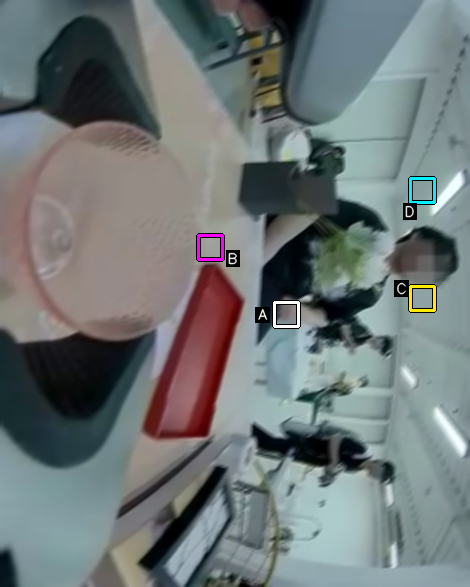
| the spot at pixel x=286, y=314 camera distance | 0.849 meters |
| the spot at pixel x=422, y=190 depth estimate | 3.006 meters |
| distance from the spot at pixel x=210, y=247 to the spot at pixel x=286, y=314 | 0.620 meters |
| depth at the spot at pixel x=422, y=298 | 3.448 meters |
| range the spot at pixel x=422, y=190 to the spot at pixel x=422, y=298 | 2.028 meters |
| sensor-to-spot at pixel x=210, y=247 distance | 0.285 meters |
